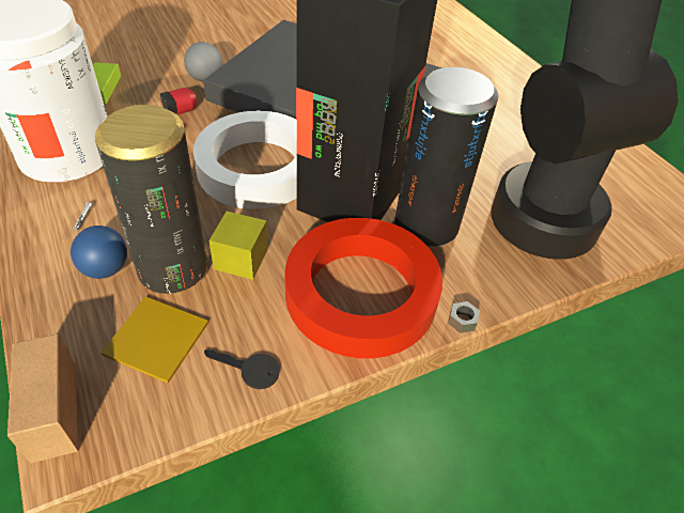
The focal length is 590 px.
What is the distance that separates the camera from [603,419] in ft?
3.52

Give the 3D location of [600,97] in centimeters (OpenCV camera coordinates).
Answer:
(16.2, -10.0, 37.9)

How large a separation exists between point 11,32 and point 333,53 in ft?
0.79

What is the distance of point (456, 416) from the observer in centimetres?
105.7

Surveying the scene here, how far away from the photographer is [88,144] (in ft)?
1.60

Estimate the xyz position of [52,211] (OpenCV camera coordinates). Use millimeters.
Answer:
(-243, -38, 480)

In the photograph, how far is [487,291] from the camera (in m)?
0.45

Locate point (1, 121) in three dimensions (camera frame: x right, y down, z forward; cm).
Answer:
(-27.4, -10.9, 45.8)

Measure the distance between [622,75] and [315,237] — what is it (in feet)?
0.76

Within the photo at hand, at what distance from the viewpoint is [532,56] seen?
1.92 meters

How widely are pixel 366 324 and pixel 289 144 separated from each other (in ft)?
0.73

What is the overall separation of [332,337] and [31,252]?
251 millimetres

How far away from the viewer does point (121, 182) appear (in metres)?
0.35

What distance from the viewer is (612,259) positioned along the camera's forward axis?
0.48 m

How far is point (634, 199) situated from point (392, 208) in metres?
0.21

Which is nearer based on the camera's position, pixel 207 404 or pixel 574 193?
pixel 207 404

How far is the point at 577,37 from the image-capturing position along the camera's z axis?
38.2cm

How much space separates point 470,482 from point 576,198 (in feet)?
2.21

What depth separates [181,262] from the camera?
405 mm
